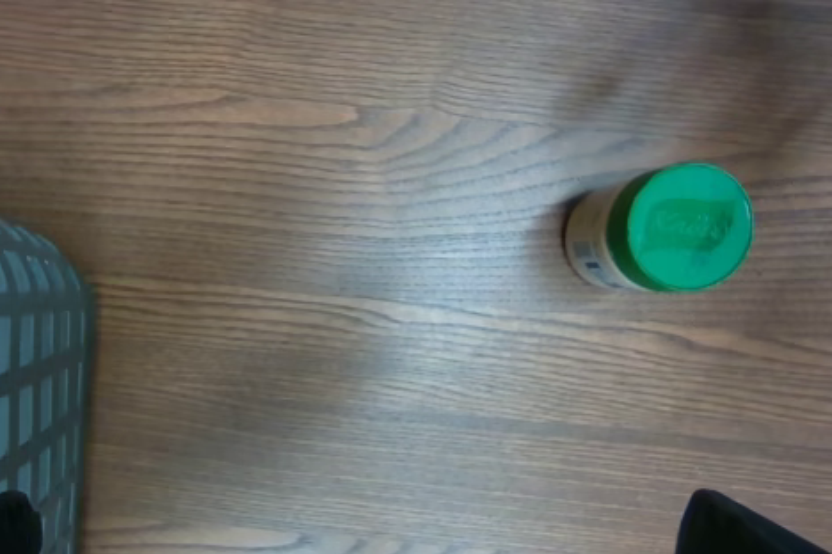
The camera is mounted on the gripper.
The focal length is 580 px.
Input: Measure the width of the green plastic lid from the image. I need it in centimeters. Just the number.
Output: 7.0
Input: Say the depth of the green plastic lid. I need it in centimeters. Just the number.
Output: 29.3
